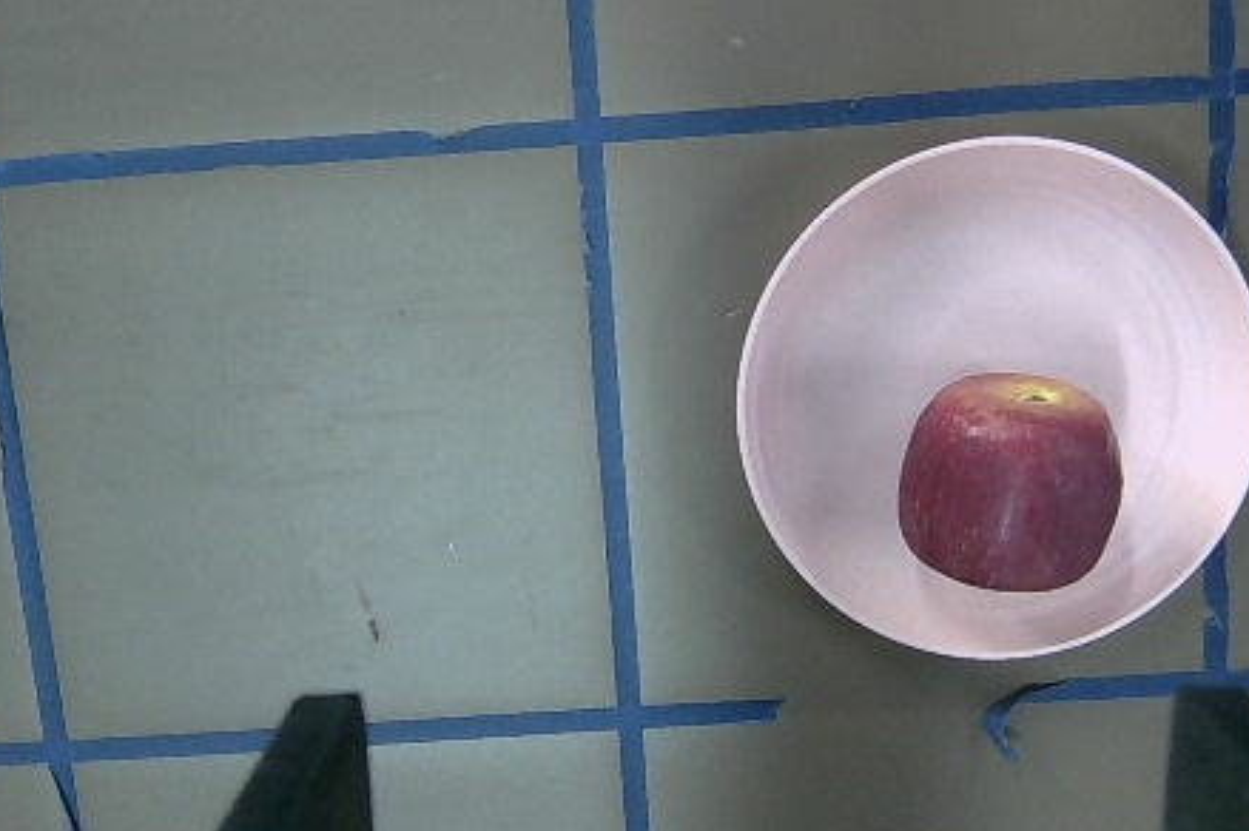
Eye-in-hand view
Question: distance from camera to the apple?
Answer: 446 mm

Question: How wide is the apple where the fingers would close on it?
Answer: 75 mm

